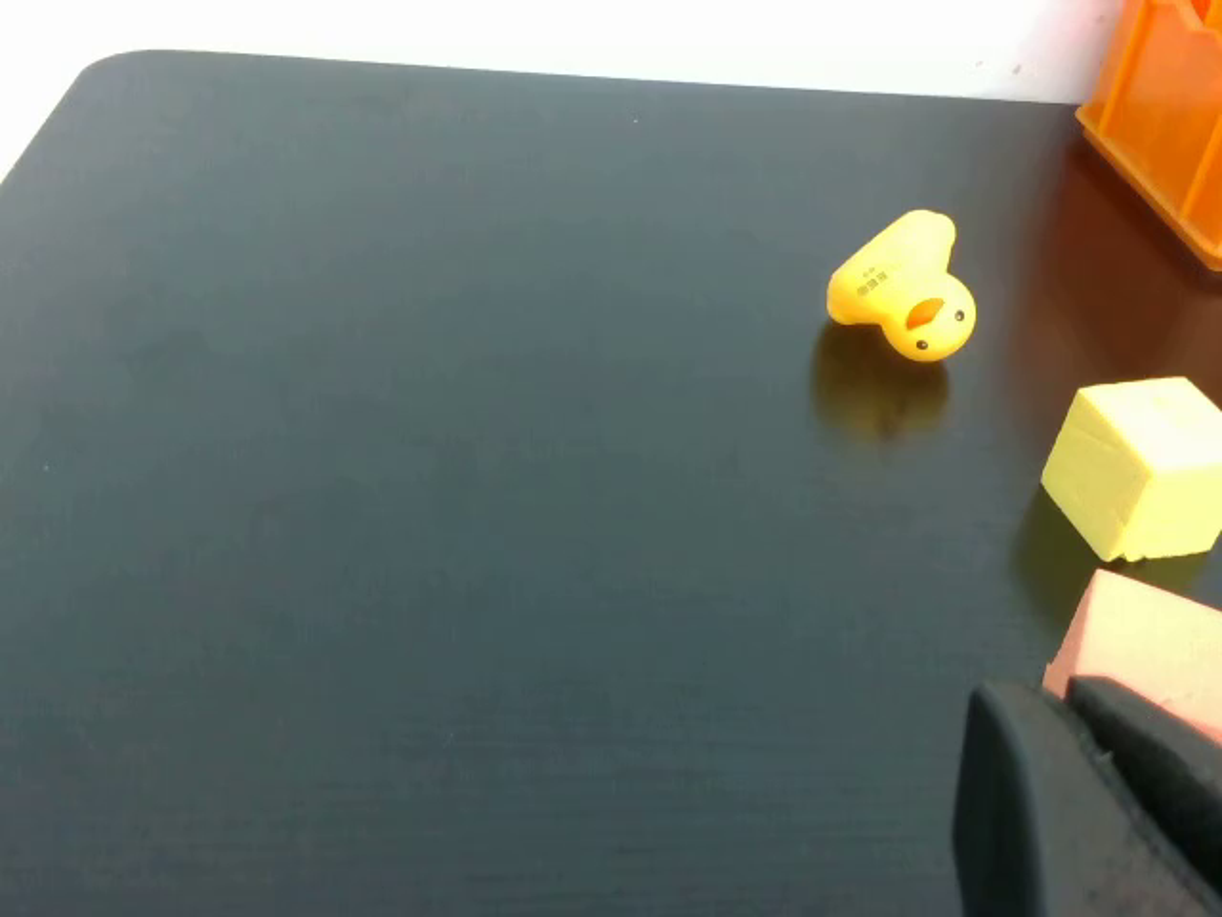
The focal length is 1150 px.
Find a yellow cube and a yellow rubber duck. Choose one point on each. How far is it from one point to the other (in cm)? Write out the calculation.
Yellow cube: pixel (1140, 467), depth ≈ 30.7 cm
Yellow rubber duck: pixel (902, 287), depth ≈ 38.0 cm
Difference across the image ≈ 7.4 cm
Depth difference = 38.0 - 30.7 = 7.3 cm
Straight-line distance = √(difference across the image² + depth difference²) = √(7.4² + 7.3²) = 10.4 cm
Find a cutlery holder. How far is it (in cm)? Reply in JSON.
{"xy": [1163, 117], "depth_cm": 49.7}
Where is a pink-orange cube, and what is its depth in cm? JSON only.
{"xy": [1144, 648], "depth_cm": 25.3}
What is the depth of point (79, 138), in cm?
48.0
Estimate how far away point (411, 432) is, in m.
0.35
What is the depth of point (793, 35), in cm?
56.7
